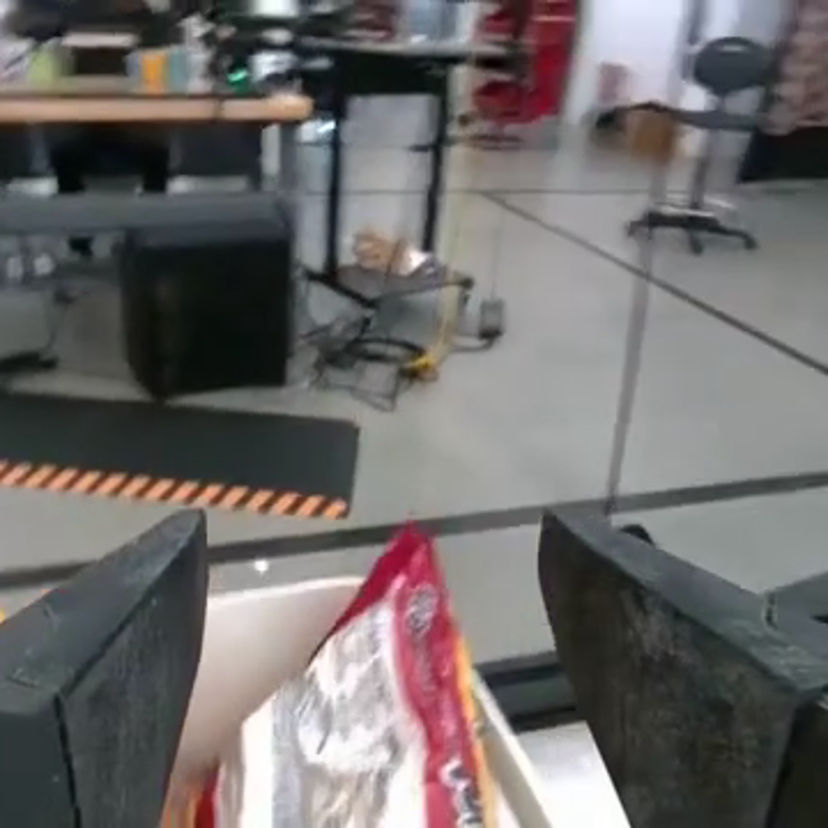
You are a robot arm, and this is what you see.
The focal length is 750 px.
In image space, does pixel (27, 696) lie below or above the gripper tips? below
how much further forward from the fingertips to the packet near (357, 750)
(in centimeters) 5.5 cm
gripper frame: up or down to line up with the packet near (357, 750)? down
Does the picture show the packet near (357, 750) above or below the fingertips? below
